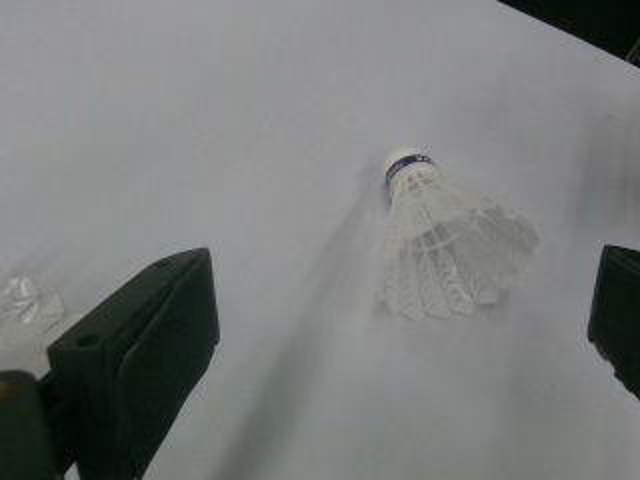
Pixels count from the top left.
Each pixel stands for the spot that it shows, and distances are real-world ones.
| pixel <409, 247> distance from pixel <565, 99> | 7 in |
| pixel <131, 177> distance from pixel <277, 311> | 4 in |
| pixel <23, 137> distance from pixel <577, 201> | 11 in |
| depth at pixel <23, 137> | 8 in |
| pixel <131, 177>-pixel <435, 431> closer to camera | pixel <435, 431> |
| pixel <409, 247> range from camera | 8 in |
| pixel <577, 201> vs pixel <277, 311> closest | pixel <277, 311> |
